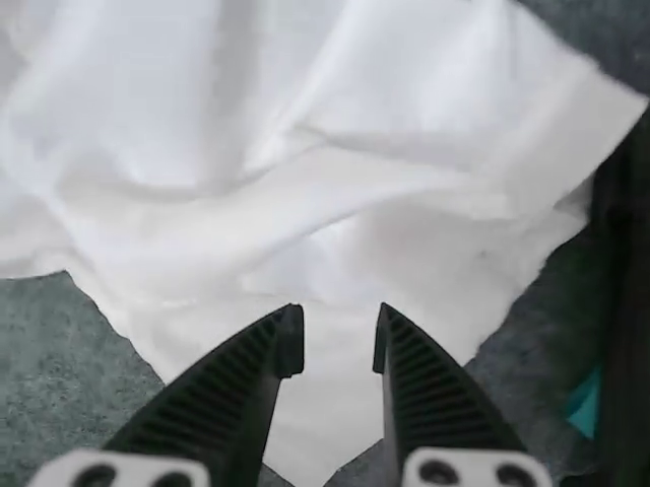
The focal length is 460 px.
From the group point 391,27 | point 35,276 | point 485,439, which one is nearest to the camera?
point 485,439

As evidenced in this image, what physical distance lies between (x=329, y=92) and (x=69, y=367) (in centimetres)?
15.1

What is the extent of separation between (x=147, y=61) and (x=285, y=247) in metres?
0.078

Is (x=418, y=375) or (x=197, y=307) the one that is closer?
(x=418, y=375)

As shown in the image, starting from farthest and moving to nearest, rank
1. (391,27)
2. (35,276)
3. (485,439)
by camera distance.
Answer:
(35,276) > (391,27) > (485,439)

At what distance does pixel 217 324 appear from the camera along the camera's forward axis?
18.4cm

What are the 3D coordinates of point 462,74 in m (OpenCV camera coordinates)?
(0.044, -0.058, 0.158)

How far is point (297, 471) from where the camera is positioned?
21.0 cm

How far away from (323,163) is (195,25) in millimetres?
61

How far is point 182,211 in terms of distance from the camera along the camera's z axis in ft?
0.552

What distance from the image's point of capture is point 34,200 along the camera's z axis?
164 mm

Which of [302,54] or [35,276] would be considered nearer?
[302,54]

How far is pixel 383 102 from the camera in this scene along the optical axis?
0.159m

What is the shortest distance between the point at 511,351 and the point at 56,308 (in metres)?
0.185

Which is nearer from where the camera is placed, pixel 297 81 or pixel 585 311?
pixel 297 81

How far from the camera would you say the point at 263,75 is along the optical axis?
15.5 cm

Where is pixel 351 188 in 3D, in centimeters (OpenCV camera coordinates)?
(0.6, -2.1, 16.8)

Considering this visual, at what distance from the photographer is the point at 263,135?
16.1 centimetres

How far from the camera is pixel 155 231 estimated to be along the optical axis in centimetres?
17.0

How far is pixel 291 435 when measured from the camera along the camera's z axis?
8.00 inches

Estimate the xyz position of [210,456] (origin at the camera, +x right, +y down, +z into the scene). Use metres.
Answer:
(-0.021, 0.036, 0.079)

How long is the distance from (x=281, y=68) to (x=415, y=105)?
0.048 m

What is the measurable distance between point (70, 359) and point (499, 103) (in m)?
0.193
